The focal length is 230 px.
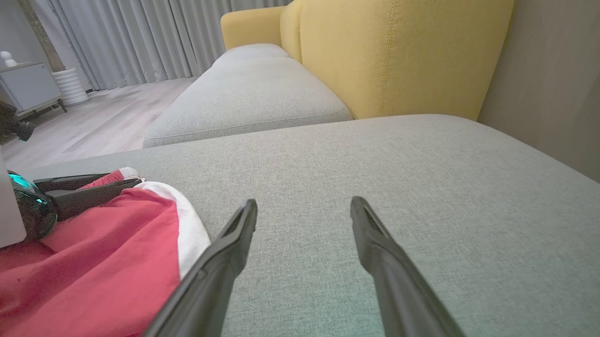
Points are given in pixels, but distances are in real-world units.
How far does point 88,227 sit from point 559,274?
1.248ft

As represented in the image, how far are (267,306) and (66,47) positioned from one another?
4.324m

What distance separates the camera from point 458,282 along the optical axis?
0.541ft

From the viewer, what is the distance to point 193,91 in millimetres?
785

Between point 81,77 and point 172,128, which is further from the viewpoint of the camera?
point 81,77

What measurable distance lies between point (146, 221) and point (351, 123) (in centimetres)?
34.4

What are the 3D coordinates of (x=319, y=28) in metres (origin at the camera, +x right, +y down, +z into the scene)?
(0.079, -0.647, 0.931)

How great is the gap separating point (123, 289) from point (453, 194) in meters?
0.297

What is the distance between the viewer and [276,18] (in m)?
2.318

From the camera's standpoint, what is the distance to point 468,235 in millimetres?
195

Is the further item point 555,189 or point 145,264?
point 555,189

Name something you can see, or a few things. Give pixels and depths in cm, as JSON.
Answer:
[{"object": "shorts", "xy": [102, 252], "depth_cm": 18.2}, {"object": "yellow backrest", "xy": [398, 56], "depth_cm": 49.1}]

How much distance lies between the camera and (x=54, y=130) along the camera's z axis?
1.846m

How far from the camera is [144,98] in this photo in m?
2.432

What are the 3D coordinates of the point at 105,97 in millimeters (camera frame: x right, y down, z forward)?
(-2335, -1089, 2699)

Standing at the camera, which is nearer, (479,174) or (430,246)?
(430,246)

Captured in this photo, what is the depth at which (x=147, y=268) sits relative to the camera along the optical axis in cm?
16.9

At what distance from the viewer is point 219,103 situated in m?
0.634
